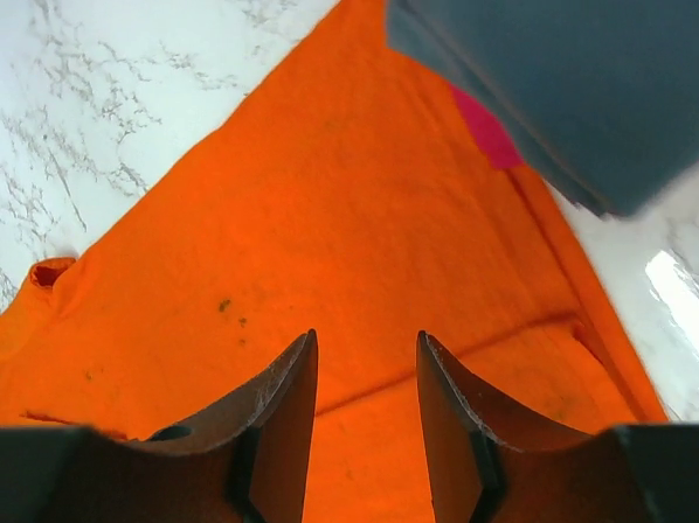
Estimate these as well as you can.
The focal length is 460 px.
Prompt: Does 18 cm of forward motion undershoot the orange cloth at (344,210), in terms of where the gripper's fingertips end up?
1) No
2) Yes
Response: 1)

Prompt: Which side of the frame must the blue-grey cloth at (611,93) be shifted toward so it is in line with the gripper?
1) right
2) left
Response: 2)

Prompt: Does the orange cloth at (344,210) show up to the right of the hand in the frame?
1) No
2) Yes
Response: 1)

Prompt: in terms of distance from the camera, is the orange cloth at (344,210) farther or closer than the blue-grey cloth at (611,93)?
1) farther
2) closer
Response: 1)

